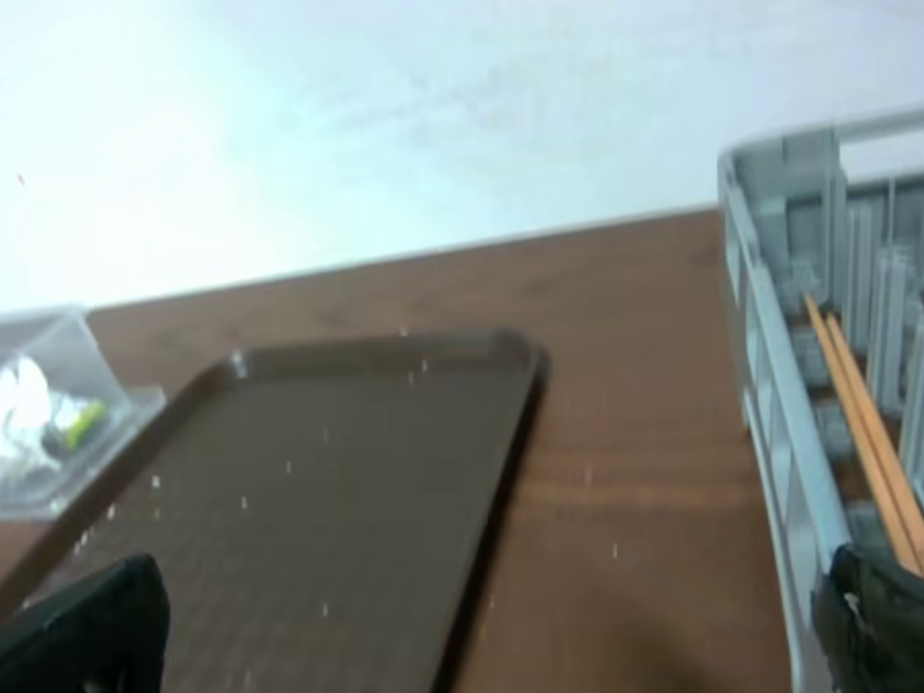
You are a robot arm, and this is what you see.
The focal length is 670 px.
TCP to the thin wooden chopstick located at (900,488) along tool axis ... 0.16 meters.
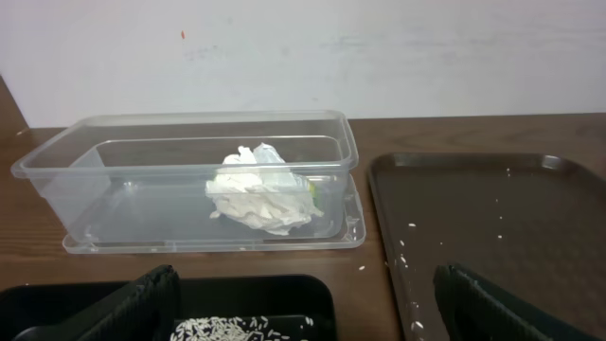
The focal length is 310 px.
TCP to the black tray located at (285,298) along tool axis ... 0.11 meters.
